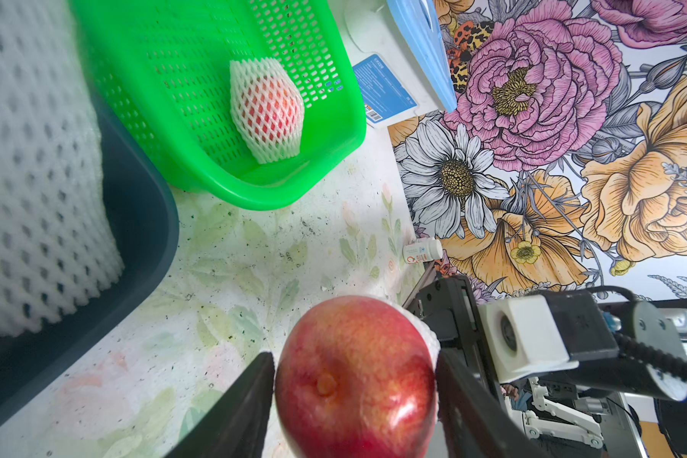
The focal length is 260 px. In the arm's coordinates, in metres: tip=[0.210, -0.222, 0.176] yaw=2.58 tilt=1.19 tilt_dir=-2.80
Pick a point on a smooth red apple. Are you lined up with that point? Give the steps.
Smooth red apple: at (355, 380)
Spot straight below the gripper: (359, 366)
Gap right in the image ≈ -0.017 m
Gap up in the image ≈ 0.000 m
Image right, in the arm's axes = (cos(yaw), sin(yaw)) = (cos(2.58), sin(2.58)) = (-0.846, 0.533)
Image up, in the arm's axes = (-sin(yaw), cos(yaw)) = (-0.533, -0.846)
Move = gap right × image right + gap up × image up = -0.017 × (-0.846, 0.533) + 0.000 × (-0.533, -0.846) = (0.014, -0.009) m
New position = tip + move = (0.210, -0.222) + (0.014, -0.009) = (0.224, -0.231) m
Distance to move = √(0.014² + (-0.009)²) = 0.017 m
Lined up (within 0.02 m)? 0.017 < 0.02, so yes
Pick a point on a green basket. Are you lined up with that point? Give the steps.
Green basket: at (158, 50)
Spot straight below the gripper: (359, 366)
Gap right in the image ≈ -0.049 m
Gap up in the image ≈ 0.229 m
Image right, in the arm's axes = (cos(yaw), sin(yaw)) = (cos(2.58), sin(2.58)) = (-0.846, 0.533)
Image up, in the arm's axes = (-sin(yaw), cos(yaw)) = (-0.533, -0.846)
Move = gap right × image right + gap up × image up = -0.049 × (-0.846, 0.533) + 0.229 × (-0.533, -0.846) = (-0.081, -0.220) m
New position = tip + move = (0.210, -0.222) + (-0.081, -0.220) = (0.129, -0.442) m
Distance to move = √((-0.081)² + (-0.220)²) = 0.234 m
Lined up (within 0.02 m)? 0.234 ≥ 0.02, so no
